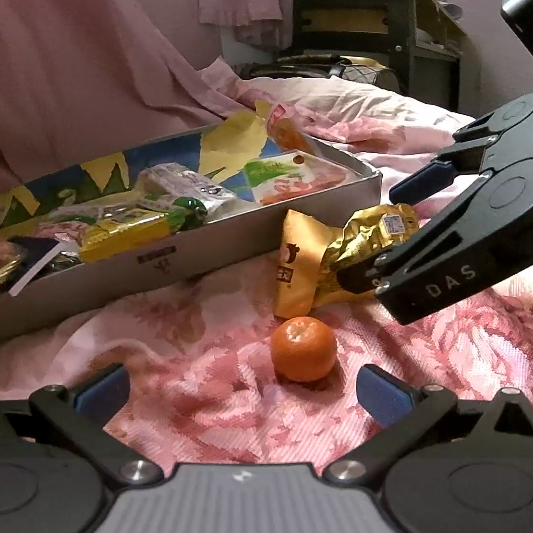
Q: Would a finger opening of 0.58 inches be too small for the small mandarin orange seen at 304,348? Reply YES or NO.
A: YES
Q: which direction does the small mandarin orange seen at 304,348 need to be dragged to reach the long shallow grey tray seen at 155,267, right or left?
A: left
Q: I need the image direction: is the long shallow grey tray seen at 155,267 up or down from the small mandarin orange seen at 304,348 in this shot?
A: up
